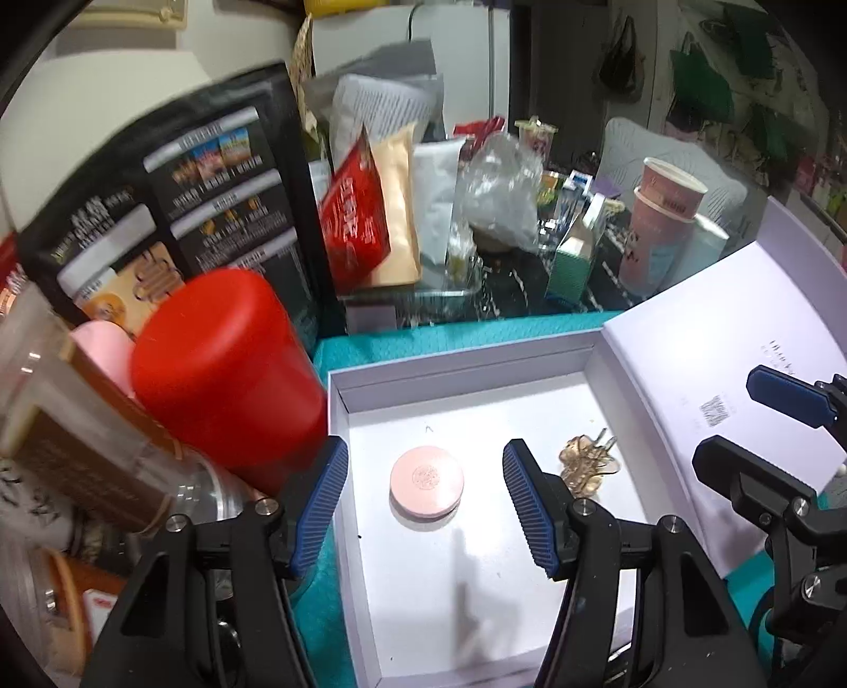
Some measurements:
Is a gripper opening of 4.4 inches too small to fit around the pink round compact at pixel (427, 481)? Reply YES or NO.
NO
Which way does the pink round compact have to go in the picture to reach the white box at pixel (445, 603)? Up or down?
down
